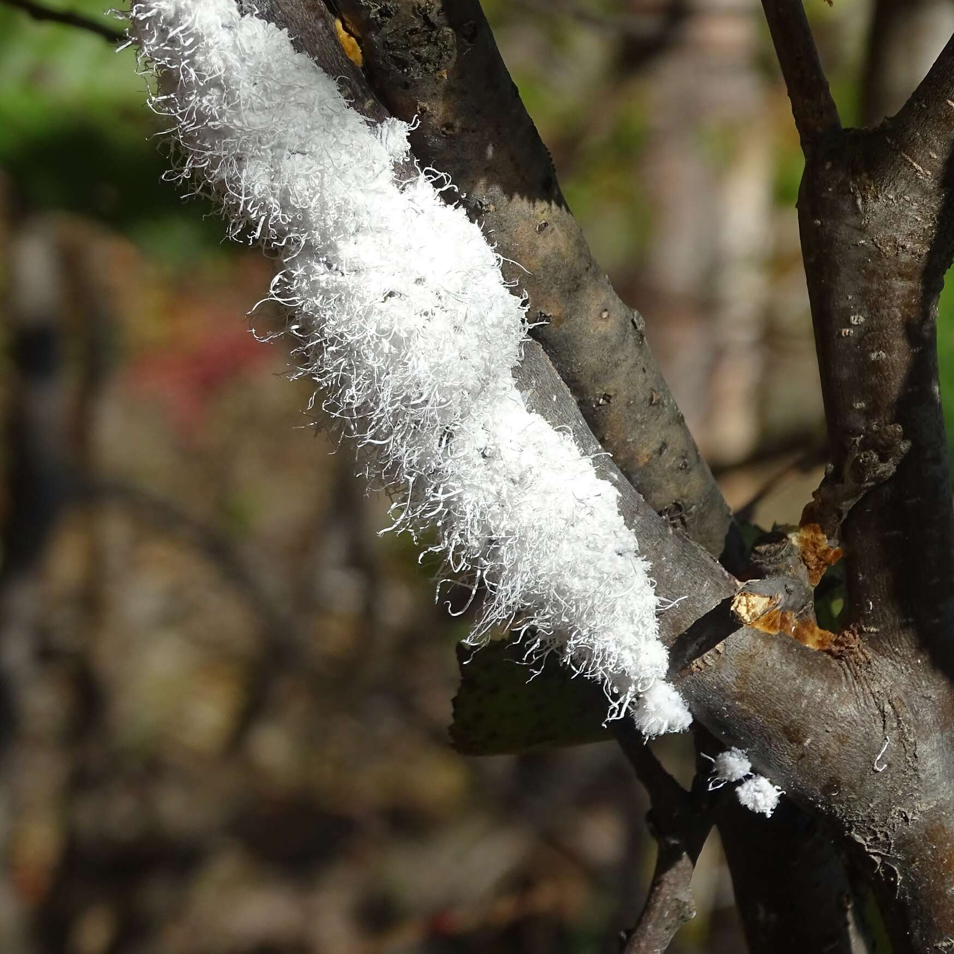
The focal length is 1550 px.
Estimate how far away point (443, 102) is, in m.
0.142
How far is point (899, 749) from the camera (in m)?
0.159
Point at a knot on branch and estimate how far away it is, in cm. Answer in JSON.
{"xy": [855, 477], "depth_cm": 15.3}
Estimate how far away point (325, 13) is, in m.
0.141
